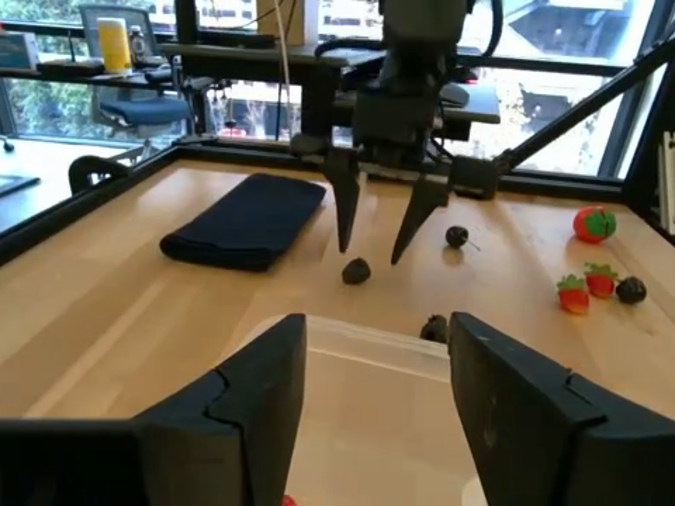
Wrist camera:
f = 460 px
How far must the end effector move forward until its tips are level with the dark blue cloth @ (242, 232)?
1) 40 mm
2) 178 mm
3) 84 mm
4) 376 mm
4) 376 mm
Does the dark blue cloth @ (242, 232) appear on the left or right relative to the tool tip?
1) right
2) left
2) left
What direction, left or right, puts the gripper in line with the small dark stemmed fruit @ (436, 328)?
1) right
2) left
1) right
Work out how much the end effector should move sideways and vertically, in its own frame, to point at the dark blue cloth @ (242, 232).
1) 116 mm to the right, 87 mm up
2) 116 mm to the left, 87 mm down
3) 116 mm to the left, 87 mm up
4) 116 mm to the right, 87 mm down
2) 116 mm to the left, 87 mm down
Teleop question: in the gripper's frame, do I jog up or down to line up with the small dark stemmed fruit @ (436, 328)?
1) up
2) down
2) down
